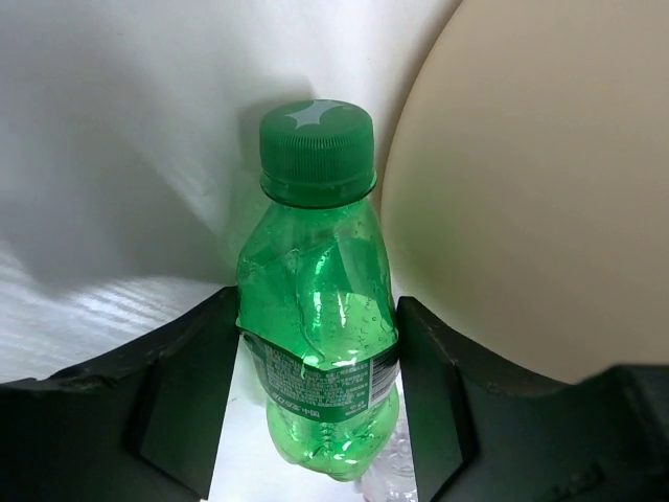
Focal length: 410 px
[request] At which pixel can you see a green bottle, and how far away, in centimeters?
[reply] (x=317, y=298), 11.3 cm
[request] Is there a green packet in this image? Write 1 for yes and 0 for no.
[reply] 0
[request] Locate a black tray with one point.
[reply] no black tray in view
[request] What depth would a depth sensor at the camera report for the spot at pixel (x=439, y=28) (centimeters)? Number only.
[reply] 14.0
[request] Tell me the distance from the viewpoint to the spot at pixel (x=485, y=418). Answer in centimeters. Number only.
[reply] 6.1
